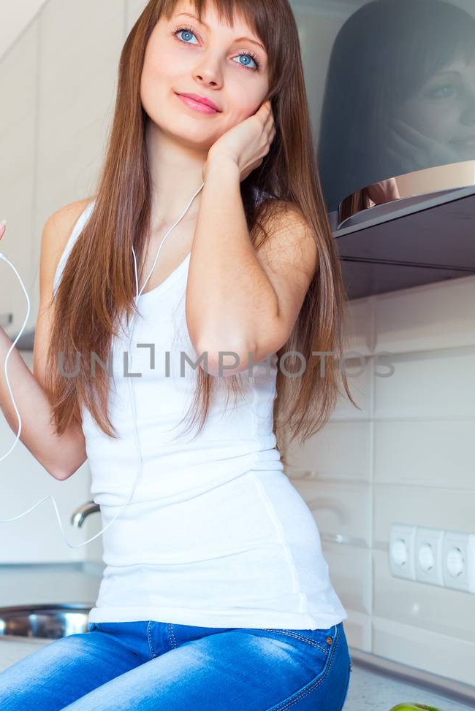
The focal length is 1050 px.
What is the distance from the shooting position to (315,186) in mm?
1120

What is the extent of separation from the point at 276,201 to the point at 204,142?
0.11 metres

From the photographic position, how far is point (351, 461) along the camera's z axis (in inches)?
63.9

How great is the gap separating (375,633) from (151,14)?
915 millimetres

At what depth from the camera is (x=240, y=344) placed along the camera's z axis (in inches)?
36.9

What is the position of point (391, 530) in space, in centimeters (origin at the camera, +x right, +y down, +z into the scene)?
(22, 25, 152)

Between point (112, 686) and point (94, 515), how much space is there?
1.77 meters

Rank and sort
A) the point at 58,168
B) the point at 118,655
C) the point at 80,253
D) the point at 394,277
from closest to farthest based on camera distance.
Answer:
1. the point at 118,655
2. the point at 80,253
3. the point at 394,277
4. the point at 58,168

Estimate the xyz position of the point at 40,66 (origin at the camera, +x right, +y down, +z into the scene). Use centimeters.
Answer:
(-43, -64, 231)

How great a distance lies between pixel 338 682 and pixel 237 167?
508mm

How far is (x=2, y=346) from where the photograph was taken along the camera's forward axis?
3.82 ft

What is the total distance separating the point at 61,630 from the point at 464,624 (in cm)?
104

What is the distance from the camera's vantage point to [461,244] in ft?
3.85

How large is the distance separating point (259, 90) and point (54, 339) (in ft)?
1.17

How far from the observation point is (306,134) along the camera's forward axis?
1153 millimetres

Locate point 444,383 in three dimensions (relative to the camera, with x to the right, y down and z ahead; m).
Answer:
(0.28, 0.04, 1.43)

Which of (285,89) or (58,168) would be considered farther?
(58,168)

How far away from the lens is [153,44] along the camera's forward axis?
1179 millimetres

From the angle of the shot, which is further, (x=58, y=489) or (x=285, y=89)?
(x=58, y=489)

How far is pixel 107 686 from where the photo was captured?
2.87 ft

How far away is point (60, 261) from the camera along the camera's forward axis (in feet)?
4.08

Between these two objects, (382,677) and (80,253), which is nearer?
(80,253)

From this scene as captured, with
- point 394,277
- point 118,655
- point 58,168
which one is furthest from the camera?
point 58,168
